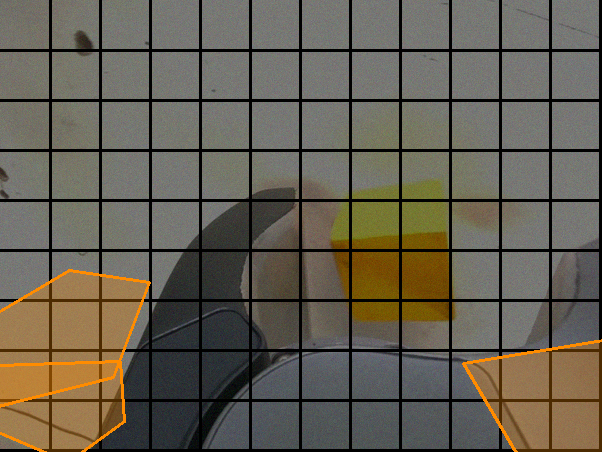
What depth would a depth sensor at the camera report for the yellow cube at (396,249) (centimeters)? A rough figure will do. 13
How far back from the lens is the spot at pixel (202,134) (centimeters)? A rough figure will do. 17
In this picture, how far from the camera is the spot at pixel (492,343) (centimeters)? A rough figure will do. 19
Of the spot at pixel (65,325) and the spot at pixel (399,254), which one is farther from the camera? spot at pixel (65,325)
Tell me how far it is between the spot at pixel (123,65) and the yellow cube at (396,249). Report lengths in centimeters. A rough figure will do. 14
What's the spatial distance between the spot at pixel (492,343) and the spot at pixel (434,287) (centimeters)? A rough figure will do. 8
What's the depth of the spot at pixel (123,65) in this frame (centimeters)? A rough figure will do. 16
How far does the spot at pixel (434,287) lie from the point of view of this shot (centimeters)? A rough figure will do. 13
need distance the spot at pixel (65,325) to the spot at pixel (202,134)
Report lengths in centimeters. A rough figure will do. 23
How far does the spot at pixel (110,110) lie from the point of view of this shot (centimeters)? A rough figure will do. 18
